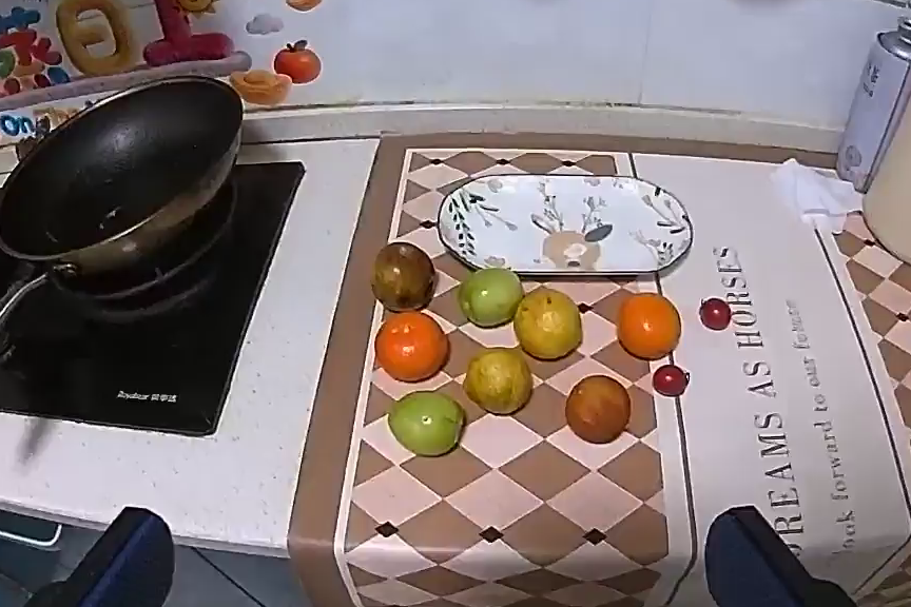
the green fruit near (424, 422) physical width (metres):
0.059
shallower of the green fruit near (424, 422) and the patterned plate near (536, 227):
green fruit
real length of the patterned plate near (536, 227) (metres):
0.278
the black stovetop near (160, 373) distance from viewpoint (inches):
23.9
